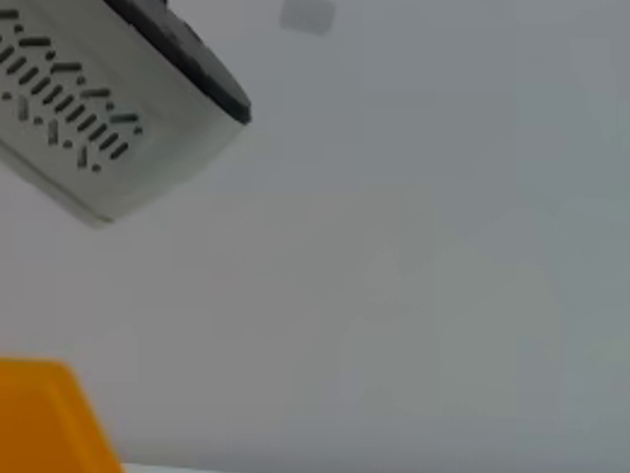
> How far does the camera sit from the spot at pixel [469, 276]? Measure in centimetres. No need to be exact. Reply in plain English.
The camera is 81cm from the spot at pixel [469, 276].
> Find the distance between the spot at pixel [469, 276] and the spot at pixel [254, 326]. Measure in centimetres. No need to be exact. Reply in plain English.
It comes to 13cm.
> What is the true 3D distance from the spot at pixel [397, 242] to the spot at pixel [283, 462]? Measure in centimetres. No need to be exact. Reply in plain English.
approx 14cm
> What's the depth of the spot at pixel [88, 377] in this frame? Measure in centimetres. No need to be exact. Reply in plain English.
The spot at pixel [88, 377] sits about 88cm away.
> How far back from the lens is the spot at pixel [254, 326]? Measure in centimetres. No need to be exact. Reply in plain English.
That's 85cm.
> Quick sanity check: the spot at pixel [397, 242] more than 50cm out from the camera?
Yes.
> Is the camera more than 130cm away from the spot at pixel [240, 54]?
No.
